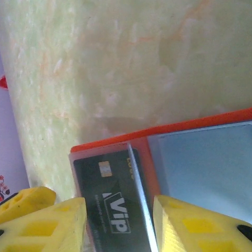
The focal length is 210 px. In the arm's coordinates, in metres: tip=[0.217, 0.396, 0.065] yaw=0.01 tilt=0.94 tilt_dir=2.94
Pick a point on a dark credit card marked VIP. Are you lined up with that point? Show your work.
Dark credit card marked VIP: at (114, 205)
Where the gripper would land, going straight down: (177, 177)
Offset right in the picture ≈ -0.037 m
Offset up in the picture ≈ -0.032 m
Picture right, in the arm's axes = (cos(yaw), sin(yaw)) = (cos(0.01), sin(0.01)) = (1.000, 0.010)
Picture up, in the arm's axes = (-sin(yaw), cos(yaw)) = (-0.010, 1.000)
Move = offset right × picture right + offset up × picture up = -0.037 × (1.000, 0.010) + (-0.032) × (-0.010, 1.000) = (-0.037, -0.032) m
Target = tip + move = (0.217, 0.396) + (-0.037, -0.032) = (0.180, 0.364) m
Distance to move = √((-0.037)² + (-0.032)²) = 0.049 m
Lined up (within 0.02 m)? 0.049 ≥ 0.02, so no
